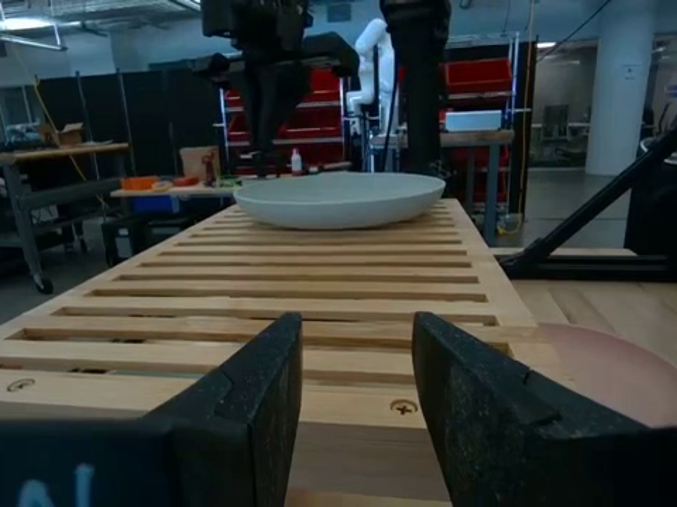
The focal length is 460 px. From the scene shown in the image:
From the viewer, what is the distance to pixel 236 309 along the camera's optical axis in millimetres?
239

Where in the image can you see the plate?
[342,196]

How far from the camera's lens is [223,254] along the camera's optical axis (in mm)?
347

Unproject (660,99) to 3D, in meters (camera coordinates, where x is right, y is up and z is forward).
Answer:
(3.431, 1.647, 4.953)

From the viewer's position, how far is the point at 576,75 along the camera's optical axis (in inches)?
189.56

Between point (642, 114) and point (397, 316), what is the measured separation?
5805 millimetres

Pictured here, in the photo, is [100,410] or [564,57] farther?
[564,57]

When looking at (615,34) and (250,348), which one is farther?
(615,34)

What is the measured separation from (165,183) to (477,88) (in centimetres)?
248.2

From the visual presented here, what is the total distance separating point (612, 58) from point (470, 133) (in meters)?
3.043

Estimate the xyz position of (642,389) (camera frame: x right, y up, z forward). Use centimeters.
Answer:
(28.7, -12.9, 43.7)

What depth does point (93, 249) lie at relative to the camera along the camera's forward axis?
4.002 metres

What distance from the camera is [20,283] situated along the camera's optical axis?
332.5 cm

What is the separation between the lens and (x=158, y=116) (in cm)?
401.2

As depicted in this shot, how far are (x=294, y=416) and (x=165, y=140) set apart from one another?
437.5cm

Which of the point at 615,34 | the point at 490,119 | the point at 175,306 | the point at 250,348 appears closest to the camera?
the point at 250,348

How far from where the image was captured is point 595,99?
4822 millimetres

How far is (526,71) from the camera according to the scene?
12.472 feet
